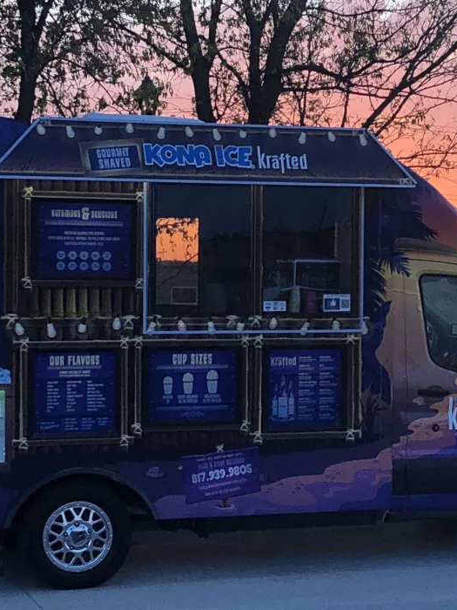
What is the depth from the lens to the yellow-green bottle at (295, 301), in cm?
603.9
